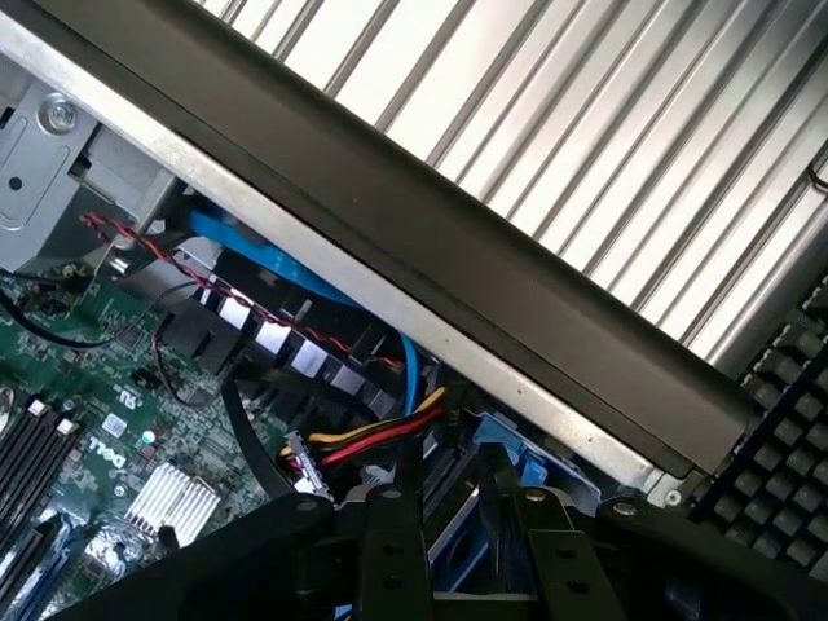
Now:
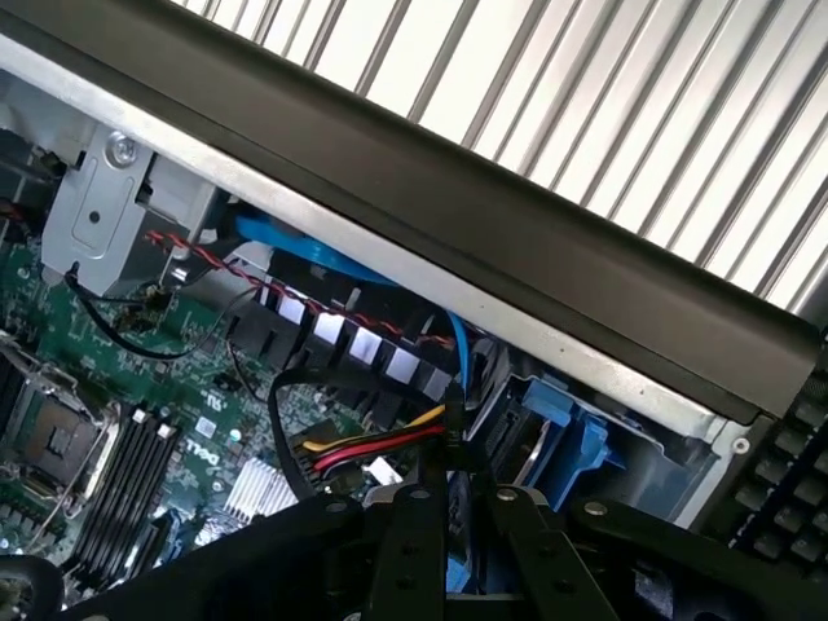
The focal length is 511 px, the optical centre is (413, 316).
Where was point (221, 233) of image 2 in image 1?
[171, 225]
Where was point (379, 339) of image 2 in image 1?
[325, 354]
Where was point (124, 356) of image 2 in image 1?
[26, 339]
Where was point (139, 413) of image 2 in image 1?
[36, 404]
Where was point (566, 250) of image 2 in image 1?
[535, 294]
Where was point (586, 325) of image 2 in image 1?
[546, 369]
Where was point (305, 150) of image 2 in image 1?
[282, 154]
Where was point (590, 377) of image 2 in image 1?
[544, 420]
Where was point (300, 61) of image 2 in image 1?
[271, 47]
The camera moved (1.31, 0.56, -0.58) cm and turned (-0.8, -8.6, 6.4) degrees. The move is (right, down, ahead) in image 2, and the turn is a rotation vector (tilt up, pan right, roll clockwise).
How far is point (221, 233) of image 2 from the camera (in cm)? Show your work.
Same point in image 1: (171, 225)
Lens distortion: small
With the camera's turn undone = (171, 225) rotated by (0.8, 8.6, -6.4) degrees = (250, 245)
Disparity in x = 250 - 221 = 29 px
Pixels from centre = 250 - 413 = -163 px
Depth = (focal length × move right - pixels from centre × move ahead) / disparity = (511 × 1.31 - (-163) × (-0.58)) / 29 = (669.41 - 94.54) / 29 = 574.87 / 29 = 19.8 cm
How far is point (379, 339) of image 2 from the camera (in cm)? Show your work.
Same point in image 1: (325, 354)
Lens distortion: small
With the camera's turn undone = (325, 354) rotated by (0.8, 8.6, -6.4) degrees = (407, 352)
Disparity in x = 407 - 379 = 28 px
Pixels from centre = 407 - 413 = -6 px
Depth = (focal length × move right - pixels from centre × move ahead) / disparity = (511 × 1.31 - (-6) × (-0.58)) / 28 = (669.41 - 3.48) / 28 = 665.93 / 28 = 23.8 cm
